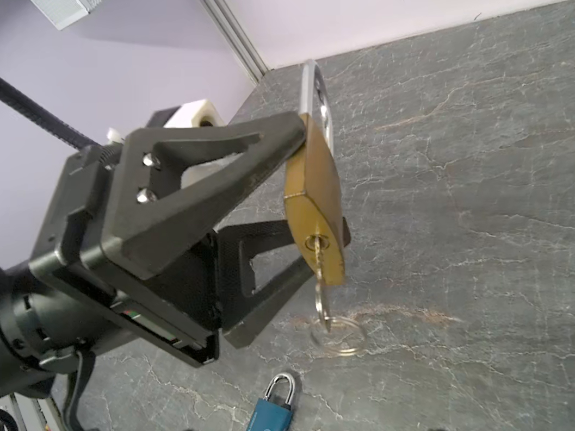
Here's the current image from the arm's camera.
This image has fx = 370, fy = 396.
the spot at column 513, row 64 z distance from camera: 418 millimetres
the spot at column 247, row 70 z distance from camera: 896 millimetres
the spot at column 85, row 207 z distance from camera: 141 millimetres
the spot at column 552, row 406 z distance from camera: 214 millimetres
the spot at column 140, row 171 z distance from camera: 150 millimetres
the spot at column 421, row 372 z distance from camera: 272 millimetres
